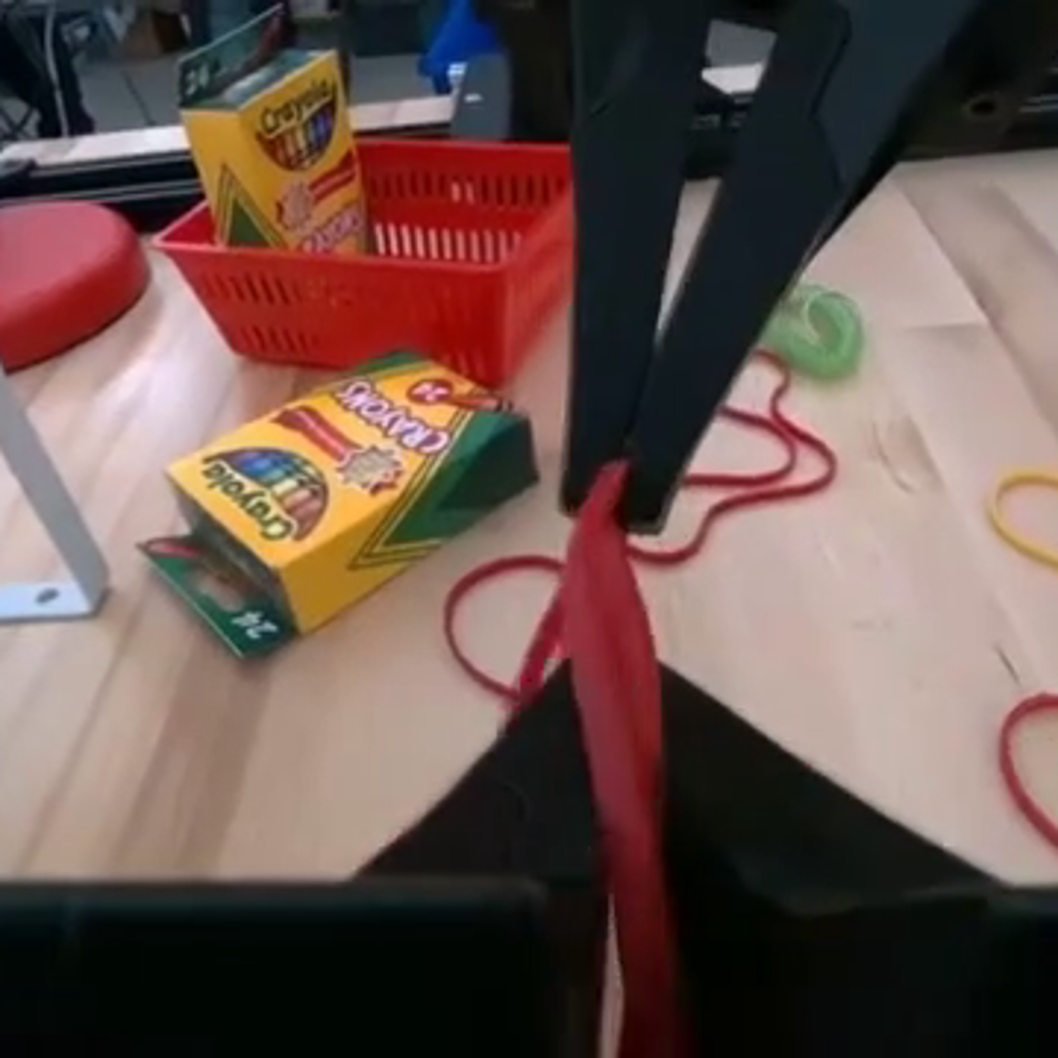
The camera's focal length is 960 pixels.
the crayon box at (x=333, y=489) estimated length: 12 centimeters.
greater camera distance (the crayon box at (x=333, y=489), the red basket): The red basket.
